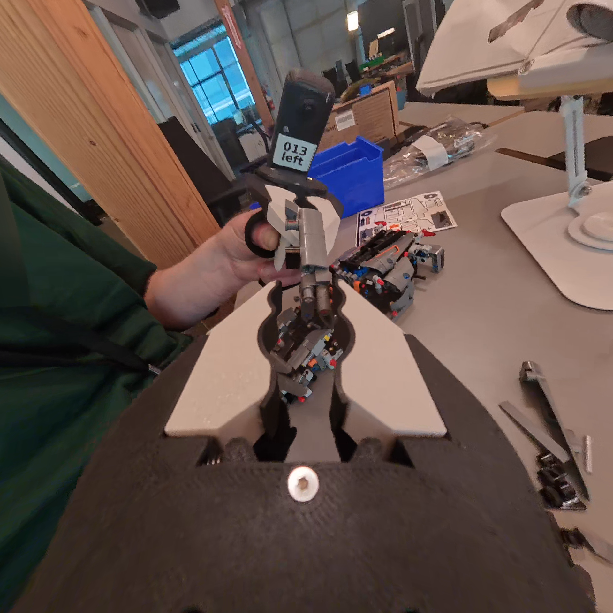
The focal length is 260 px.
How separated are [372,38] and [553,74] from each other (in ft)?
22.390

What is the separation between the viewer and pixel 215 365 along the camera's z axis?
0.080 metres

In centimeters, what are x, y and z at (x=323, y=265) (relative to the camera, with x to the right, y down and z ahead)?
(0.9, -2.3, 14.1)

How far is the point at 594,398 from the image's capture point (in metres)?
0.191

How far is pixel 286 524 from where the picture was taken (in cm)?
4.4

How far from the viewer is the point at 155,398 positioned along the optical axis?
0.070 m

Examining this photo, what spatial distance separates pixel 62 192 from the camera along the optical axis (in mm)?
605

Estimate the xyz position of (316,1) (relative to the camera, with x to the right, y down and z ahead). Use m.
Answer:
(0.197, -5.792, 4.878)

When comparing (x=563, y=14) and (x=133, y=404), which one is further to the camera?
(x=563, y=14)

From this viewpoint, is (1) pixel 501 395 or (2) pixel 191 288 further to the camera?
(2) pixel 191 288

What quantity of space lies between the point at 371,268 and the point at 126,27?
17.939 feet

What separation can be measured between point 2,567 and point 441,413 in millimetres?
273

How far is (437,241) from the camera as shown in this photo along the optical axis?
39.2 cm

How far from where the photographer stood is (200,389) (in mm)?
72

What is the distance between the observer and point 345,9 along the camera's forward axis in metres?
4.949

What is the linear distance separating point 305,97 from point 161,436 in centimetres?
26.8

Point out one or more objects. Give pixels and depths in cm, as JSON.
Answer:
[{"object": "instruction sheet", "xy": [408, 212], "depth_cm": 48.5}, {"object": "grey table", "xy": [464, 331], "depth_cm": 26.8}, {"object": "small grey lego assembly", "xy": [312, 245], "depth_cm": 14.7}, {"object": "blue bin", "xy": [348, 176], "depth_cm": 50.0}]

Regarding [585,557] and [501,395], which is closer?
[585,557]
